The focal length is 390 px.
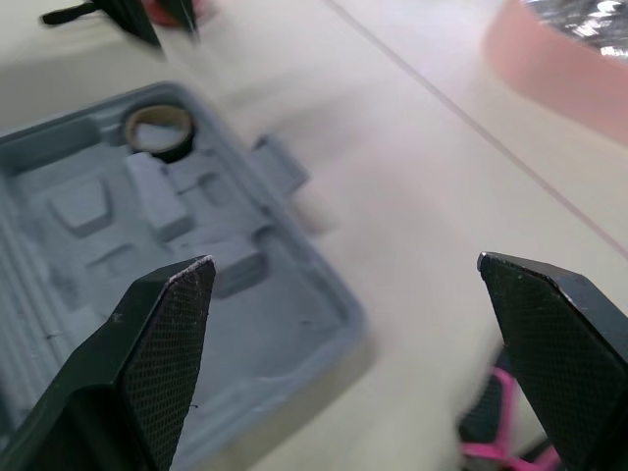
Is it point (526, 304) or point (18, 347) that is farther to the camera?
point (18, 347)

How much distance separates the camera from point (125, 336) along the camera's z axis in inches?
2.49

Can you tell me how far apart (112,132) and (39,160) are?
42 mm

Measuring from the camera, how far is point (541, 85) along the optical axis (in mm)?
322

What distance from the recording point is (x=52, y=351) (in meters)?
0.162

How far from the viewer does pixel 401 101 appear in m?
0.299

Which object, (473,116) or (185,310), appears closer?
(185,310)

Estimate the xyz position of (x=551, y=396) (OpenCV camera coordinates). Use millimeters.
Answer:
(45, 31, 73)

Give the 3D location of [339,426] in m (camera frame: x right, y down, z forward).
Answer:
(0.010, 0.086, 0.173)

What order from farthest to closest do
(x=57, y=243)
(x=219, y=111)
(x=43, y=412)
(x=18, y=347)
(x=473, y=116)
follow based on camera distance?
1. (x=473, y=116)
2. (x=219, y=111)
3. (x=57, y=243)
4. (x=18, y=347)
5. (x=43, y=412)

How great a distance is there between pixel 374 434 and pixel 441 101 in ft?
0.810

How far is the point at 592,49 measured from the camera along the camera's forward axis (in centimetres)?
29.0

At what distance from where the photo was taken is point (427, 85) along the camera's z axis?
31.4cm

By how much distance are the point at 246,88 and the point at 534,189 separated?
216 millimetres

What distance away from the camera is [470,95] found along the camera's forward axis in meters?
0.316

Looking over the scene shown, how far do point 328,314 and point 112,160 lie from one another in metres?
0.155

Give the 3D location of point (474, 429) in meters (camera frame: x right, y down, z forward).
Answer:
(0.071, 0.088, 0.173)

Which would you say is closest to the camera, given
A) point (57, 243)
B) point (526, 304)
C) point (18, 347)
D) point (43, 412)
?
point (43, 412)

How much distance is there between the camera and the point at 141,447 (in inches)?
2.44

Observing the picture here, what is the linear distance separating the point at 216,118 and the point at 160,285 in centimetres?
18.9

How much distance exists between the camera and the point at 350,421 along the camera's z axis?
17.5 centimetres

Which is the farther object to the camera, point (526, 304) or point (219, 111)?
point (219, 111)

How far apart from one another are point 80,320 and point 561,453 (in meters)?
0.186
